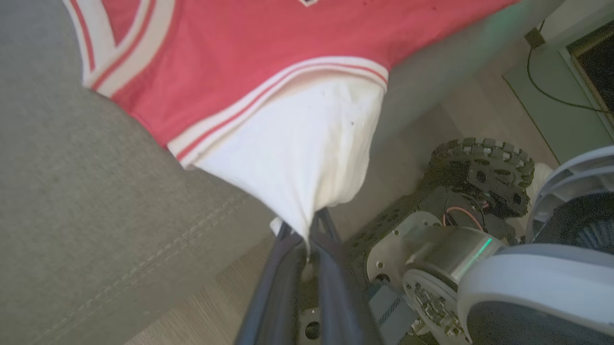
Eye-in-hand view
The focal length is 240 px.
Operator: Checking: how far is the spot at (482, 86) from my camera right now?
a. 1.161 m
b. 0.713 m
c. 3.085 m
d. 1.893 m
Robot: b.
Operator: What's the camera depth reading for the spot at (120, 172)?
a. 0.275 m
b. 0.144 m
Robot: b.
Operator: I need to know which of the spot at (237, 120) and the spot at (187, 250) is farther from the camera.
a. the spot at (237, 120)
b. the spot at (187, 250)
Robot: b.
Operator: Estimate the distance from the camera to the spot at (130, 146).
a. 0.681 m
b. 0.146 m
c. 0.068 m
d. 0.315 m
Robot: b.
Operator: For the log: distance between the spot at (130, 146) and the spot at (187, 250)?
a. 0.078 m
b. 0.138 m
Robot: a.
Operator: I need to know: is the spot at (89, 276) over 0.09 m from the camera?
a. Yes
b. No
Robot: a.
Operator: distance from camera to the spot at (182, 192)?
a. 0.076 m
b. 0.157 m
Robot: b.
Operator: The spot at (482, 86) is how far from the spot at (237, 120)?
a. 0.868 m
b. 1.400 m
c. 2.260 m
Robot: a.
